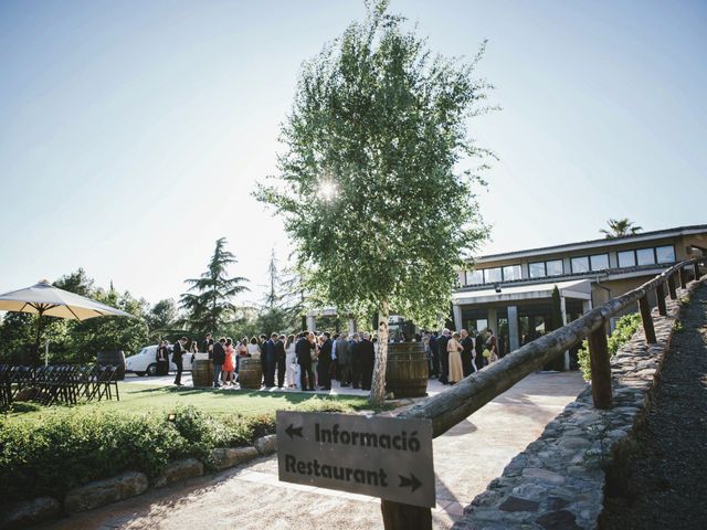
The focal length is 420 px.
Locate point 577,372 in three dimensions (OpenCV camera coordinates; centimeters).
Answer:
(833, 401, 1572)

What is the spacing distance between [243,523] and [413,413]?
3124mm

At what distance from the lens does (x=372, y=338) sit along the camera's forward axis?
15578 mm

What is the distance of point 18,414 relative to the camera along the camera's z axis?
825cm

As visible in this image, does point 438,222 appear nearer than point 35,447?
No

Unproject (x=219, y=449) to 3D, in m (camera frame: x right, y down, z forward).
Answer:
(-1.84, 2.54, 5.80)

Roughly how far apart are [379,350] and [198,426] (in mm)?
5005

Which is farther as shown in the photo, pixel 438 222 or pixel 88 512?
pixel 438 222

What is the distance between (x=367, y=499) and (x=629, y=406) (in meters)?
2.66

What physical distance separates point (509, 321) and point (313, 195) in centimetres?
1368

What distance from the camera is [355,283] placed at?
945 centimetres

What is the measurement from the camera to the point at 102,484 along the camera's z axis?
15.1ft

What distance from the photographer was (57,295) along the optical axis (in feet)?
35.6

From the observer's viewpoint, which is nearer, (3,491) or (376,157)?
(3,491)

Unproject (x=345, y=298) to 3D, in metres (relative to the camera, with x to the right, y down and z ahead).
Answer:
(-0.19, 0.78, 9.77)

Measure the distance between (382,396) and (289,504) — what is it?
18.7 ft

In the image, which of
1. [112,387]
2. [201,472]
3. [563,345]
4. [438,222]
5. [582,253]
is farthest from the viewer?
[582,253]

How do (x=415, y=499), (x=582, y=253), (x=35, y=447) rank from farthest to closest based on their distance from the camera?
(x=582, y=253), (x=35, y=447), (x=415, y=499)

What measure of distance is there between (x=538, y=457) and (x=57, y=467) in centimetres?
474

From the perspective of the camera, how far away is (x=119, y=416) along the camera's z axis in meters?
5.65

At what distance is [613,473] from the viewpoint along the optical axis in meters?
2.77

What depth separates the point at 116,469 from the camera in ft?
16.0

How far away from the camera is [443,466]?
5.06 metres
